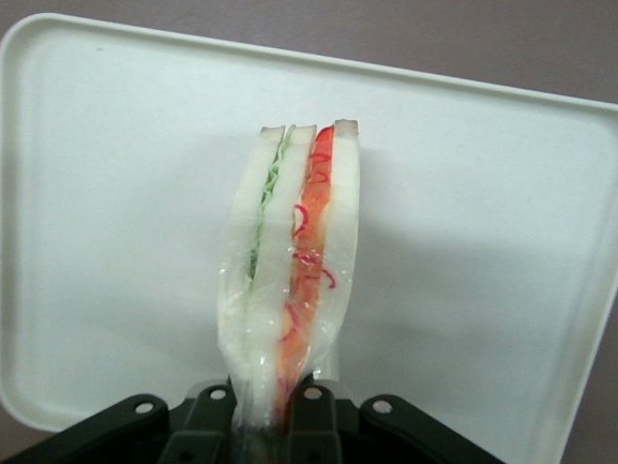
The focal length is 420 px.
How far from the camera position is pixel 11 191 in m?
0.260

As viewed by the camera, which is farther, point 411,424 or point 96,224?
point 96,224

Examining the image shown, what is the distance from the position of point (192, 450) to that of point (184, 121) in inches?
7.94

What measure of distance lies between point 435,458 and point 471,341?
194 millimetres

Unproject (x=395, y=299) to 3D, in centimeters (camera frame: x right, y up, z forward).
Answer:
(5.5, -4.3, 26.4)

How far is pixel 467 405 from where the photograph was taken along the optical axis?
0.276 m

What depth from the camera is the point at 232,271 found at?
13.8 cm

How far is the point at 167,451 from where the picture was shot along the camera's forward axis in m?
0.088

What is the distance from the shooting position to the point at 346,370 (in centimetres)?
27.5

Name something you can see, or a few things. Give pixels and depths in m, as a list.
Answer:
- sandwich (290, 255): 0.137 m
- tray (104, 179): 0.258 m

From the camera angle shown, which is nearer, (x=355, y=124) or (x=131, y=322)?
(x=355, y=124)

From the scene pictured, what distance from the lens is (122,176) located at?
0.842 feet

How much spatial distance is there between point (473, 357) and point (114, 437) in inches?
9.12

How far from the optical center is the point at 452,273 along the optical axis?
0.259 meters

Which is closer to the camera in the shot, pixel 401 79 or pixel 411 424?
pixel 411 424

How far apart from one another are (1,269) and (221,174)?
0.159 metres

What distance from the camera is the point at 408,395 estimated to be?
0.277 m

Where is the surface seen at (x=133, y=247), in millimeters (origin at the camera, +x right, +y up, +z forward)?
(-113, -10, 266)
